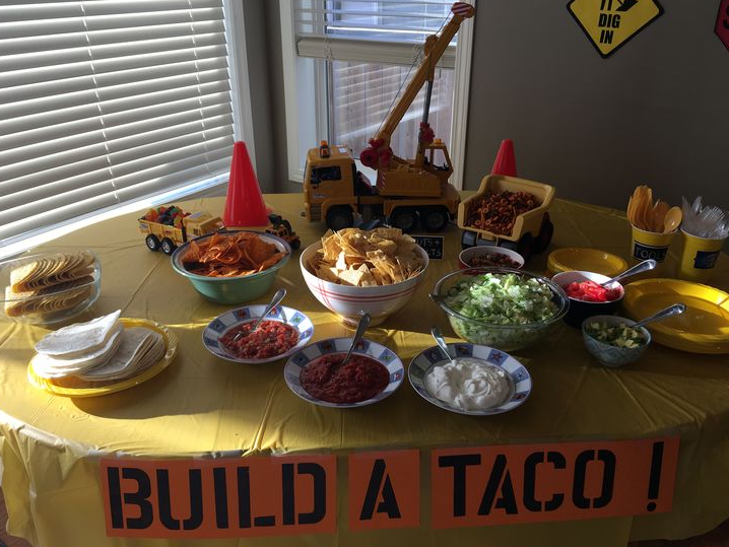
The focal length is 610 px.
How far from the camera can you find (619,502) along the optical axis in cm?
111

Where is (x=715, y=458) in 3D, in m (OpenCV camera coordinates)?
(0.66, 0.35, 1.16)

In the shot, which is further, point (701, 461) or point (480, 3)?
point (480, 3)

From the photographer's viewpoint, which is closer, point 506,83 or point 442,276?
point 442,276

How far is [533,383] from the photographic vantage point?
1.20 metres

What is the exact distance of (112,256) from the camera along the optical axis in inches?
69.2

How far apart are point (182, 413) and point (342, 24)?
2.28 m

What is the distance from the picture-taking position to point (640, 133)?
240cm

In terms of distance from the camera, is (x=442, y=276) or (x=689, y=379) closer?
(x=689, y=379)

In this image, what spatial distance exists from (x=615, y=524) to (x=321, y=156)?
1297mm

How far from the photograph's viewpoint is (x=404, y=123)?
300 centimetres

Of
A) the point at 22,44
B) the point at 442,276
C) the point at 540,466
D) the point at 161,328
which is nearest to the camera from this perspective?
the point at 540,466

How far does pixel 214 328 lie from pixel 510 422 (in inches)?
25.5

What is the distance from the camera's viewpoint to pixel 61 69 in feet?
7.94

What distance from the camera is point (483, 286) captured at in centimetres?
135

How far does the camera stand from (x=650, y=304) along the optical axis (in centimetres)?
146

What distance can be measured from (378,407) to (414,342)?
0.79 ft

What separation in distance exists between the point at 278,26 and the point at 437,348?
7.76ft

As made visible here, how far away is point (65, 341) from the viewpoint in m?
1.20

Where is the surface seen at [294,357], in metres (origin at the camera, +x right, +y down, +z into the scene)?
(-0.14, 0.17, 1.22)

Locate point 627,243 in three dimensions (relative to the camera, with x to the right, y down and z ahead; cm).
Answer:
(78, -9, 182)

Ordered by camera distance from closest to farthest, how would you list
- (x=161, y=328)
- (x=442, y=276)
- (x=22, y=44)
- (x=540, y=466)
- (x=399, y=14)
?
1. (x=540, y=466)
2. (x=161, y=328)
3. (x=442, y=276)
4. (x=22, y=44)
5. (x=399, y=14)

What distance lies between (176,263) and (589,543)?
108 cm
